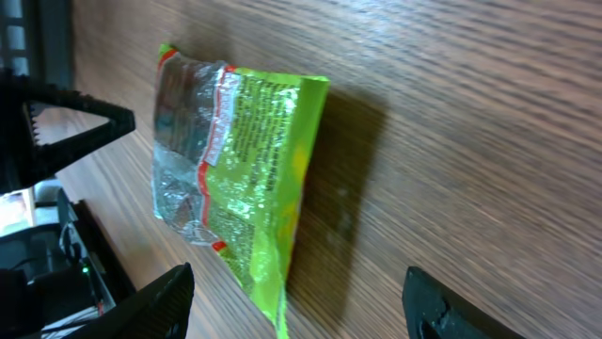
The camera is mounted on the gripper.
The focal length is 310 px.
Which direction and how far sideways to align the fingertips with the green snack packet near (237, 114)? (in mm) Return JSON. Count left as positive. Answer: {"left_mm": 29}
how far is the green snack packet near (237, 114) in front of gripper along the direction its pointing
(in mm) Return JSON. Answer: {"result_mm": 69}
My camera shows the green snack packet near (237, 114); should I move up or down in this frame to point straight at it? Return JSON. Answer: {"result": "up"}
